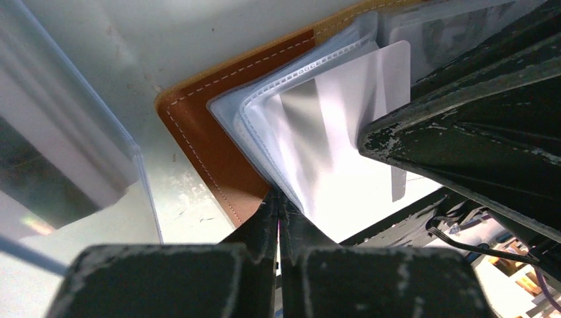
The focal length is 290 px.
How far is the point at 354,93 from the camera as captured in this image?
0.110 metres

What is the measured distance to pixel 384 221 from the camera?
26.3cm

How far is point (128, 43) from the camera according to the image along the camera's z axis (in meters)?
0.078

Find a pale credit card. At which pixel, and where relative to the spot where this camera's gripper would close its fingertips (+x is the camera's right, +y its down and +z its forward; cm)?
(391, 80), offset (4.4, -5.0, -3.8)

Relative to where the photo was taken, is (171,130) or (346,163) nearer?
(171,130)

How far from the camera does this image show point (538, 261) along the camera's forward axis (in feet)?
0.926

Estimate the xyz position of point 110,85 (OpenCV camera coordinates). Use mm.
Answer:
(-51, -22, 83)

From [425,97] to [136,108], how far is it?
9.6 cm

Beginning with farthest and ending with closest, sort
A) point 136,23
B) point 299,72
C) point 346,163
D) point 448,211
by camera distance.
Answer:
point 448,211 → point 346,163 → point 299,72 → point 136,23

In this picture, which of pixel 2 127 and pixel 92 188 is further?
pixel 92 188

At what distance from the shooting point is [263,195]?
0.145 meters

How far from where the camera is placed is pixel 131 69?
0.083 m

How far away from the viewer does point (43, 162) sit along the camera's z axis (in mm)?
89

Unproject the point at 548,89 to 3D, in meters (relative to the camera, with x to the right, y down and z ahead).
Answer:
(0.071, -0.019, 0.075)

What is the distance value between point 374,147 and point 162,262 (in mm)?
98

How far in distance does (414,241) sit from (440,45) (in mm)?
281

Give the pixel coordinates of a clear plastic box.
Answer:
(73, 146)

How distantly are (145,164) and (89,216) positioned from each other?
31mm

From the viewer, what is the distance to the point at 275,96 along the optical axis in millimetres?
100
